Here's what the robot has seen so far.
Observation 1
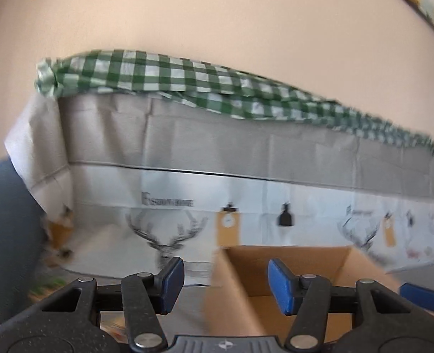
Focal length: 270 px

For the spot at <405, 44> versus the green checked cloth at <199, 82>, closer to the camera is the green checked cloth at <199, 82>.
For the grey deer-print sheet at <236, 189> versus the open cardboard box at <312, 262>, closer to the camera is the open cardboard box.
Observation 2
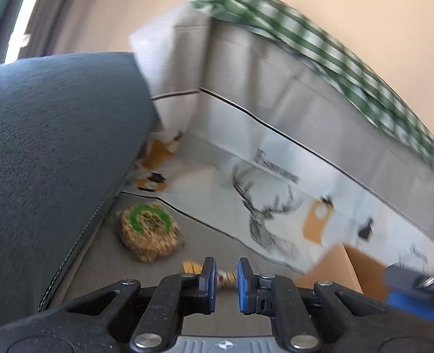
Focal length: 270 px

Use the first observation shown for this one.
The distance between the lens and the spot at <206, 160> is 65 centimetres.
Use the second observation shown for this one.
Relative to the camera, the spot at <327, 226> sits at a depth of 61 centimetres.
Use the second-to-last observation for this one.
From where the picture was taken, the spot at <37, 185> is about 41 centimetres away.
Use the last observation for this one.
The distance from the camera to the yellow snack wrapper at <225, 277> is 32 centimetres.
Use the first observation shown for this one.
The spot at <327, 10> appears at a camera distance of 83 centimetres.
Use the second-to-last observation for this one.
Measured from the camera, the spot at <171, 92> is 59 centimetres away.
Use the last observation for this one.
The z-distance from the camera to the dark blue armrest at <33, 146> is 14 centimetres.
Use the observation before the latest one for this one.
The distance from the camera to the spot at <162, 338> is 6 centimetres.
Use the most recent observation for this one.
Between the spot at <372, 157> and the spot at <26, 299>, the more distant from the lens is the spot at <372, 157>.
